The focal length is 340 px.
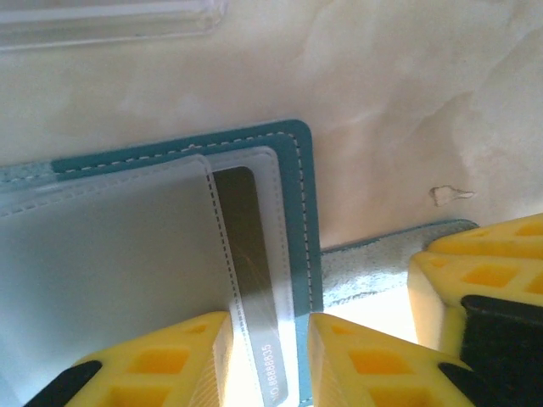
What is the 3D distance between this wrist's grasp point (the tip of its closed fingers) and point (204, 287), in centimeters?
2.1

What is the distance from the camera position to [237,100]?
7.7cm

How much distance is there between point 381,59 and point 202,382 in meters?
0.082

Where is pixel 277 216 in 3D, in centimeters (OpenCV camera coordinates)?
(0.3, 0.3, 9.0)

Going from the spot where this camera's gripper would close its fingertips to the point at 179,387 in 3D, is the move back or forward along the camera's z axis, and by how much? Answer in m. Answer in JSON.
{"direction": "back", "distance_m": 0.038}

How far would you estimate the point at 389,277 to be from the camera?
111 mm

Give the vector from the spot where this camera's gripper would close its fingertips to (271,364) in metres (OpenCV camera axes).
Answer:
(0.001, 0.018, 0.016)

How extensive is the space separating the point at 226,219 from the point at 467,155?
7.5 centimetres

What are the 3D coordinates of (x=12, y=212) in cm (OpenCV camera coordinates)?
(-5.6, 0.1, 7.2)

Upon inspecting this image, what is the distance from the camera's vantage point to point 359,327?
79 mm

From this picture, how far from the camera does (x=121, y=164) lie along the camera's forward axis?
0.246 feet

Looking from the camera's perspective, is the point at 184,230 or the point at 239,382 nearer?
the point at 184,230

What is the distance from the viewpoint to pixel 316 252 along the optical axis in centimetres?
9.9

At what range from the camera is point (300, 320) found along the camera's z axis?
0.107 metres

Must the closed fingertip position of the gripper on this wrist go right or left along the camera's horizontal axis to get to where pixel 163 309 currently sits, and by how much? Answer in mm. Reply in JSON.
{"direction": "left", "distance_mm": 29}

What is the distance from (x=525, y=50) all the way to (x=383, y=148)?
0.048 m

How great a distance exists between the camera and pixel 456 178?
103 millimetres

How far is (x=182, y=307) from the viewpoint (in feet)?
0.301

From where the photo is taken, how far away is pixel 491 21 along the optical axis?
0.085 m

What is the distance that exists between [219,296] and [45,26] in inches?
2.87

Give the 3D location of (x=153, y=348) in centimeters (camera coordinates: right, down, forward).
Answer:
(-2.4, 3.0, 7.1)

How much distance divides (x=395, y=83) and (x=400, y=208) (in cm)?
3.7

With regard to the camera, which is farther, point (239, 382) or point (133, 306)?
point (239, 382)

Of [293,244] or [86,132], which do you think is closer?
[86,132]
